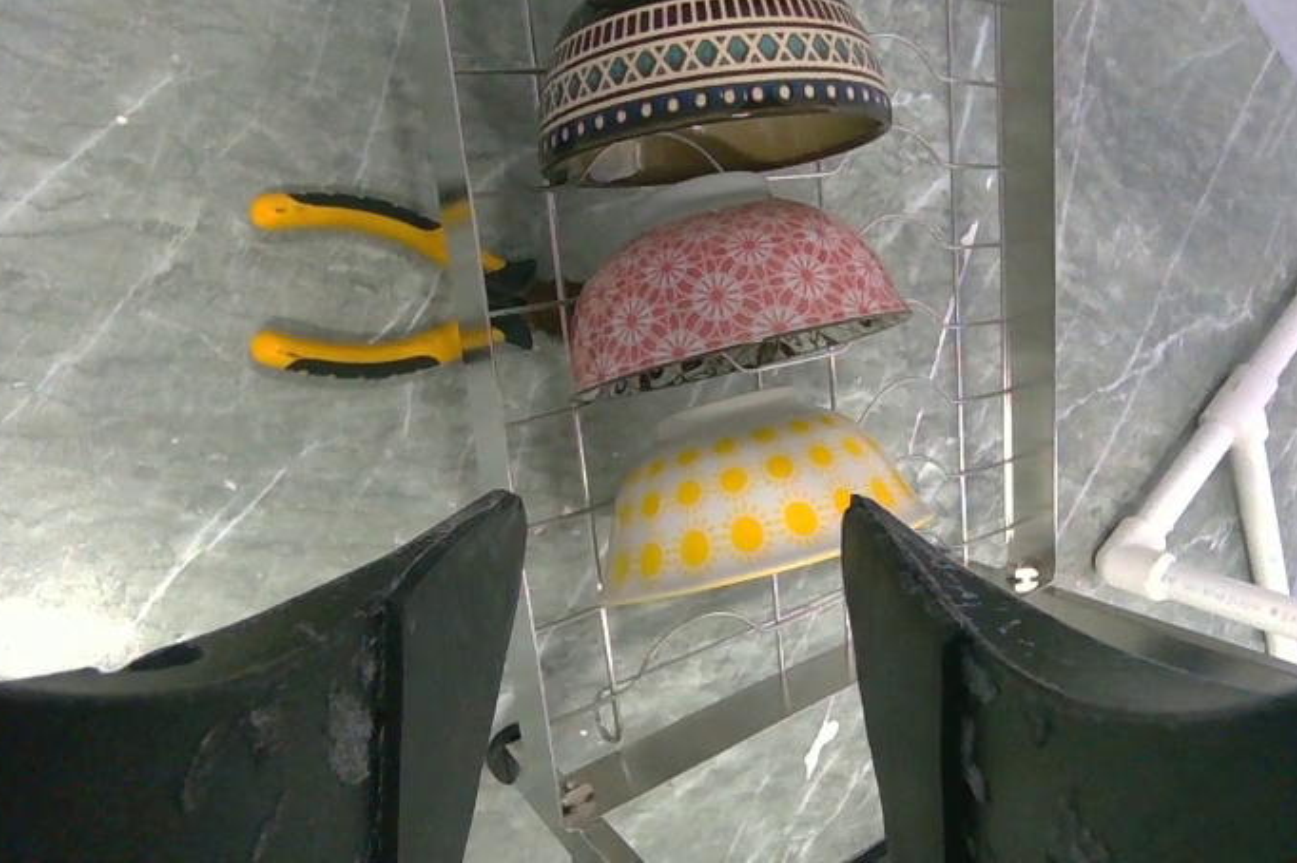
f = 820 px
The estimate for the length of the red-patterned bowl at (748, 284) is 9.5 cm.
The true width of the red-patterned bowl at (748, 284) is 4.6 cm.
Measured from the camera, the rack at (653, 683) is 38.5 cm away.
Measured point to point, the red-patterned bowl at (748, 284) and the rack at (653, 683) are 23.2 cm apart.
